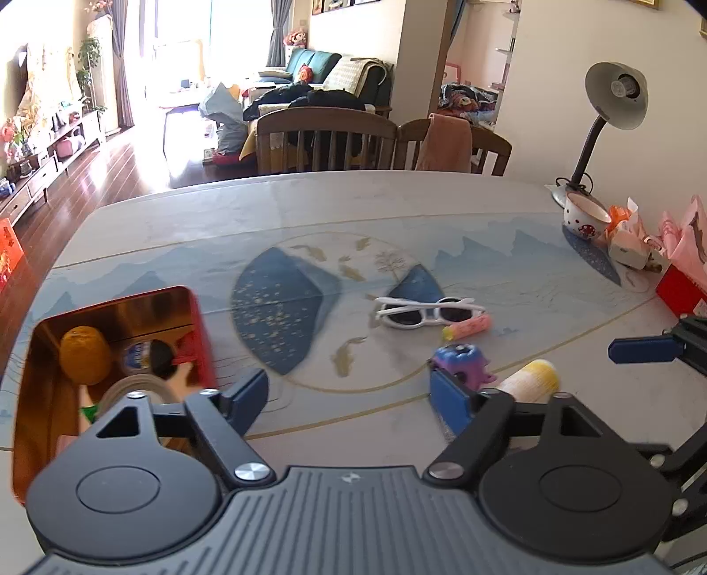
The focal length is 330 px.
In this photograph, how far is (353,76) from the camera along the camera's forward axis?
5.959ft

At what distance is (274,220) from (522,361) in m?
0.38

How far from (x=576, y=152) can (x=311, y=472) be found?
3.813 feet

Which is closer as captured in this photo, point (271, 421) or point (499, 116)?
point (271, 421)

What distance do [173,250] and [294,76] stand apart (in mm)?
3703

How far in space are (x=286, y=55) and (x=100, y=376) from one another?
4.86 m

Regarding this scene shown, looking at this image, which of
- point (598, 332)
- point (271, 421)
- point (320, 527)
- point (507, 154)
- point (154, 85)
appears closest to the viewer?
point (320, 527)

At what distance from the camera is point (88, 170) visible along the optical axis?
247.1 centimetres

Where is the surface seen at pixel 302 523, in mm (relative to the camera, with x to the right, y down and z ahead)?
(-8, 37, 44)

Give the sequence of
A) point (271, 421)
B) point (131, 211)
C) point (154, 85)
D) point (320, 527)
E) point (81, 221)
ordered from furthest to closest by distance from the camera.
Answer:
point (154, 85) → point (81, 221) → point (131, 211) → point (271, 421) → point (320, 527)

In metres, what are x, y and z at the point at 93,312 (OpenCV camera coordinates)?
(-0.238, 0.016, 0.239)

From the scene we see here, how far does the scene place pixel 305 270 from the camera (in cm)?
39.7

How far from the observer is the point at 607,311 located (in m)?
0.40

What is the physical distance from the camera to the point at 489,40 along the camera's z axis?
3.21 meters

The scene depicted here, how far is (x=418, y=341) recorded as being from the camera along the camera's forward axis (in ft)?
1.09

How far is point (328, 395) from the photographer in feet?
0.91

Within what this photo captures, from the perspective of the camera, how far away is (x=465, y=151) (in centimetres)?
103.3

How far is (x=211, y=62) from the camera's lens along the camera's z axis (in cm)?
339.8

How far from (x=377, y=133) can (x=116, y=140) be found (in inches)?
157.63

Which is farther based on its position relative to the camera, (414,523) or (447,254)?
(447,254)

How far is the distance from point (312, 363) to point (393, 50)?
217.8 cm

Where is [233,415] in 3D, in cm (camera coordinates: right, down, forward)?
(-3.9, 4.0, 10.1)

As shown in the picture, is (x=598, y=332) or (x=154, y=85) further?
(x=154, y=85)
